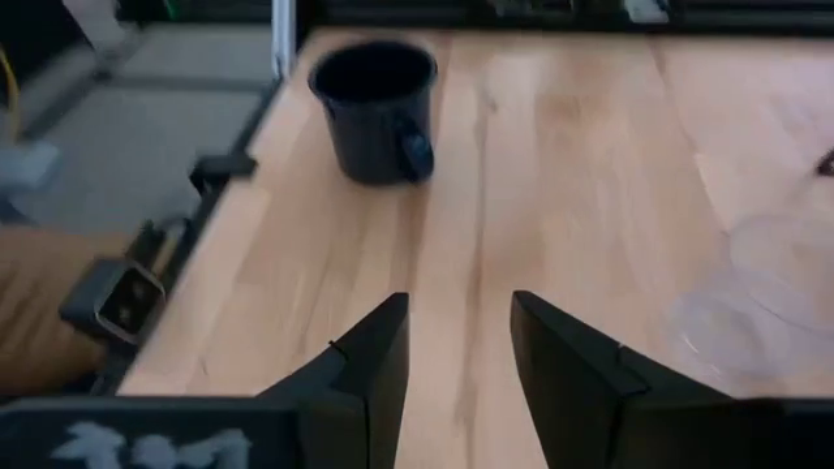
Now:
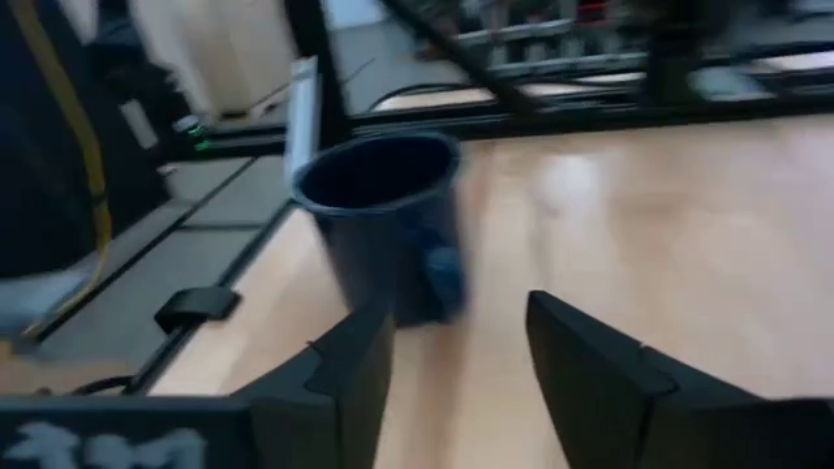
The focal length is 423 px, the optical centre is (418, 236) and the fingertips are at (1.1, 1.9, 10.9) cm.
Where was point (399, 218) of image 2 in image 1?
[391, 114]
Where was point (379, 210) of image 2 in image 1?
[377, 108]
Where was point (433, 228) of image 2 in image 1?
[412, 121]
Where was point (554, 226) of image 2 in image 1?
[493, 118]
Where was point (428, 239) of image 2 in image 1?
[408, 129]
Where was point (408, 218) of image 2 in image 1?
[397, 113]
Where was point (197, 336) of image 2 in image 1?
[230, 193]
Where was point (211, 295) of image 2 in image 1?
[232, 161]
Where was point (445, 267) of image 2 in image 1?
[421, 152]
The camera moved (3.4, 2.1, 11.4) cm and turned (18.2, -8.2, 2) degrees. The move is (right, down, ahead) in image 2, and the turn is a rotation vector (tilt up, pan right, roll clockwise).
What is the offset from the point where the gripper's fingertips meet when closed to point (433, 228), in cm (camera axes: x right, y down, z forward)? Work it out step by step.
Match in image 1: (412, 121)
Lens distortion: small
With the camera's turn undone = (412, 121) rotated by (-18.2, 8.2, -2) degrees = (471, 257)
Disparity in x = 471 - 433 = 38 px
Pixels from centre = 471 - 418 = 53 px
Depth = (focal length · move right - pixels from centre · move ahead) / disparity = (423 · 3.4 - 53 · 11.4) / 38 = (1438.2 - 604.2) / 38 = 834 / 38 = 21.9 cm
Right of the camera = (x - centre x) · depth / focal length = (433 - 418) · 21.9 / 423 = 0.8 cm
Down from the camera = (y - centre y) · depth / focal length = (228 - 236) · 21.9 / 423 = -0.4 cm
Offset = (right, down, depth) - fingertips = (0.8, -0.4, 21.9) - (1.1, 1.9, 10.9) = (-0.3, -2.3, 11.0) cm
Between the fingers? no
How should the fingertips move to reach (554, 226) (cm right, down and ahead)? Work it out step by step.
Match in image 1: (493, 118)
Lens distortion: small
With the camera's turn undone = (493, 118) rotated by (-18.2, 8.2, -2) degrees = (552, 250)
Disparity in y = 250 - 226 = 24 px
Pixels from centre = 250 - 236 = 14 px
Depth = (focal length · move down - pixels from centre · move ahead) / disparity = (423 · 2.1 - 14 · 11.4) / 24 = (888.3 - 159.6) / 24 = 728.7 / 24 = 30.4 cm
Right of the camera = (x - centre x) · depth / focal length = (554 - 418) · 30.4 / 423 = 9.8 cm
Down from the camera = (y - centre y) · depth / focal length = (226 - 236) · 30.4 / 423 = -0.7 cm
Offset = (right, down, depth) - fingertips = (9.8, -0.7, 30.4) - (1.1, 1.9, 10.9) = (8.7, -2.6, 19.5) cm
Between the fingers? no
